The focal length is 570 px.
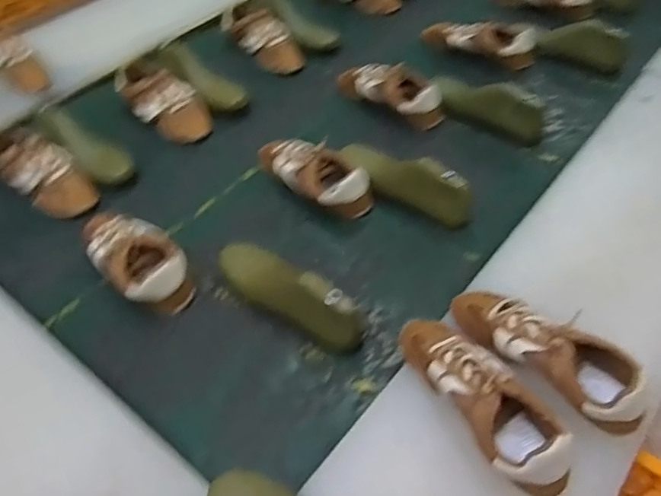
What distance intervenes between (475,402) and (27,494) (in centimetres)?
43.6

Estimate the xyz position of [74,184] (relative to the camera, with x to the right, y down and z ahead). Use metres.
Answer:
(-0.399, -0.099, 0.894)

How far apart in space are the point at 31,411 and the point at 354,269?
448mm

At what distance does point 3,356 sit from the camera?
66.3 centimetres

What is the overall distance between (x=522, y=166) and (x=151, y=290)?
595mm

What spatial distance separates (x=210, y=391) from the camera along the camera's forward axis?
68.5 cm

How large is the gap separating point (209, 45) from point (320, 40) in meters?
0.239

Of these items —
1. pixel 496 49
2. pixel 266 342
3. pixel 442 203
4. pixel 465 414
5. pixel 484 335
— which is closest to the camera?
pixel 465 414

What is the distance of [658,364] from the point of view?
676 mm

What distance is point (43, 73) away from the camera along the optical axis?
1.062 meters

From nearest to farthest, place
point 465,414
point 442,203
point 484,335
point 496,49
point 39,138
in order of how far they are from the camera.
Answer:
point 465,414 → point 484,335 → point 442,203 → point 39,138 → point 496,49

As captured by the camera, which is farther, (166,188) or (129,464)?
(166,188)

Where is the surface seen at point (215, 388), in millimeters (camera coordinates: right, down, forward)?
(-138, 169, 690)

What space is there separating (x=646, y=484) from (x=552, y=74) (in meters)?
0.767

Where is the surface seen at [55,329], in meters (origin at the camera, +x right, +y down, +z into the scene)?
(-0.356, 0.105, 0.744)

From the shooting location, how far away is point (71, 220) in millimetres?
887

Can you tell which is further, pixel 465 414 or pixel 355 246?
pixel 355 246

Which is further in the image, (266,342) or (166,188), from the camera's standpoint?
(166,188)

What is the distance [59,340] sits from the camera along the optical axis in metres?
0.716

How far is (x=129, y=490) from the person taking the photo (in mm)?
571

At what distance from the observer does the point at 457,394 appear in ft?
1.863

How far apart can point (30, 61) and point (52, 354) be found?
2.179 feet

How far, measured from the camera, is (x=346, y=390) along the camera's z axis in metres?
0.700
